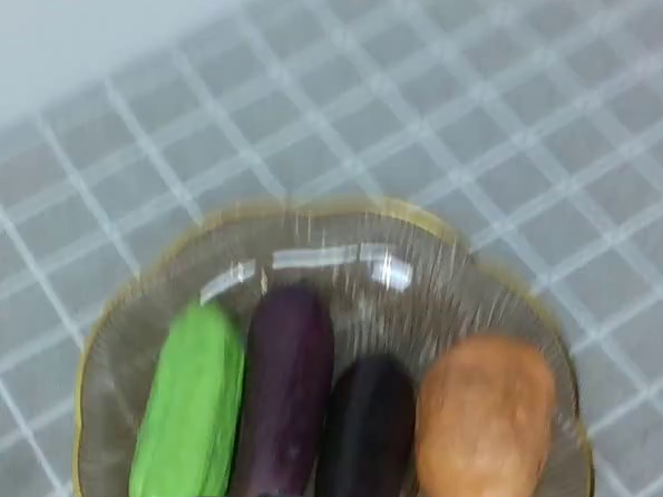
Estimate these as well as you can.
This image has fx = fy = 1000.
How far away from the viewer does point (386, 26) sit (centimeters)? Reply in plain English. The estimated depth of point (386, 26) from the camera is 62.2 centimeters.
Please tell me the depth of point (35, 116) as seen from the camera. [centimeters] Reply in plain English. The distance from the camera to point (35, 116) is 57.5 centimeters.
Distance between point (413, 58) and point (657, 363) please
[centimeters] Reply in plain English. The Euclidean distance from point (413, 58) to point (657, 363) measures 22.3 centimeters.
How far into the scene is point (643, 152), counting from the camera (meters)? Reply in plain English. From the viewpoint of this photo, point (643, 152) is 0.585 meters away.
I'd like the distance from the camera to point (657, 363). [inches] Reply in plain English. The camera sees point (657, 363) at a depth of 20.5 inches.
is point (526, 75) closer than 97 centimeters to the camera yep
